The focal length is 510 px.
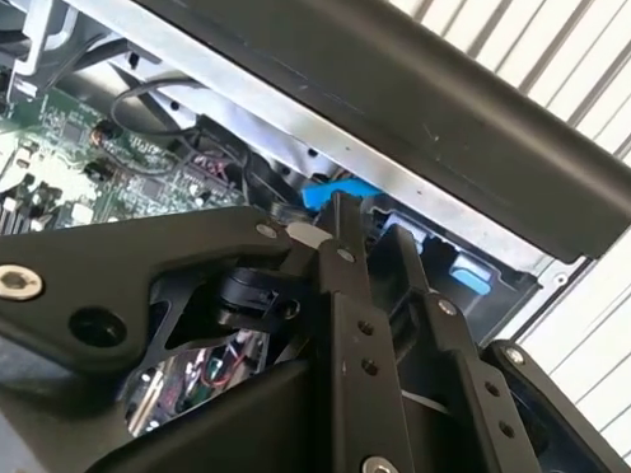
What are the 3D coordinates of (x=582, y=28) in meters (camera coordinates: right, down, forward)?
(0.154, -0.120, 0.282)

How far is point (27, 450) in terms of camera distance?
0.06 metres

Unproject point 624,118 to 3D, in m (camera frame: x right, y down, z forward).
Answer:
(0.190, -0.073, 0.298)

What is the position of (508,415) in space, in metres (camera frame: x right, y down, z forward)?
(0.034, 0.032, 0.086)

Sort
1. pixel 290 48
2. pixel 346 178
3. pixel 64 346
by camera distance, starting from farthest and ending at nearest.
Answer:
pixel 346 178 → pixel 290 48 → pixel 64 346

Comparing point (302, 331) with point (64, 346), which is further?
point (302, 331)

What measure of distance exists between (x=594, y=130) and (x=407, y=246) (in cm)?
21.9

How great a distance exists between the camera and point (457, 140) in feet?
0.53

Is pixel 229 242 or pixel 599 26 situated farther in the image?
pixel 599 26

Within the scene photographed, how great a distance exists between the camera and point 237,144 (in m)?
0.32

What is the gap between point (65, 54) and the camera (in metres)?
0.20

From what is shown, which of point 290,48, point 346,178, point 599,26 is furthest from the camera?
point 599,26

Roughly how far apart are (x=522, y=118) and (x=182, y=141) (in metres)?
0.23

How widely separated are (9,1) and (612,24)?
30.8cm

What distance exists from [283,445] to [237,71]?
12.3 centimetres

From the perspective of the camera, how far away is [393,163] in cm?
16.7

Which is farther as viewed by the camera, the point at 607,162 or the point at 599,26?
the point at 599,26

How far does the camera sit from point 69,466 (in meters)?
0.06

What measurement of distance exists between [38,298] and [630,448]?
49.1cm

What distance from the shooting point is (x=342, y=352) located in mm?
83

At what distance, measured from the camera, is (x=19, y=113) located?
34.0cm

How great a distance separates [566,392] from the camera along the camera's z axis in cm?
39.1

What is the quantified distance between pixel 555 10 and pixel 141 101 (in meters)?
0.26
